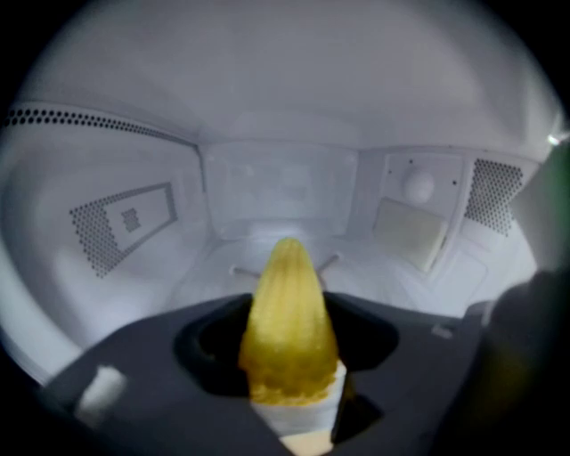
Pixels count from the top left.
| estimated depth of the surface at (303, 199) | 0.245 metres |
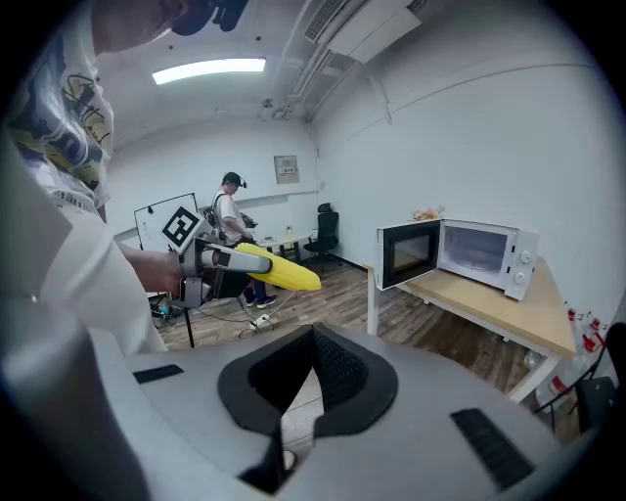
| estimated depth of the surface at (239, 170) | 2.206 metres |
